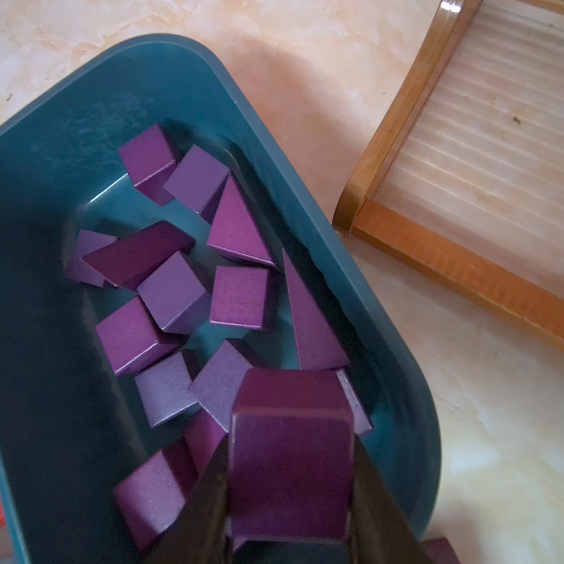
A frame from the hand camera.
[request] If a zoomed-in crop is centered on the purple cube at pixel x=290, y=435 and I want it on the purple brick at pixel x=124, y=261 instead, which way do I slide the crop, left or right?
[reply] Left.
[request] If someone accidentally deleted half the image and the part of the shallow teal plastic bin at pixel x=43, y=183 vanished, which half went, right or left?
[reply] Left.
[request] Suppose the image is cut in two down the middle and only the right piece is saved. Is the purple brick at pixel x=124, y=261 in the saved piece?
[reply] No.
[request] If a level laser beam moves downward across the image from its top, which of the matte dark-purple cube at pixel x=165, y=380 or the purple brick at pixel x=124, y=261 does it cross first?
[reply] The purple brick.
[request] If you stood behind the camera looking the way it points, which hand would be on the side of the shallow teal plastic bin at pixel x=43, y=183: right or left?
[reply] Left.
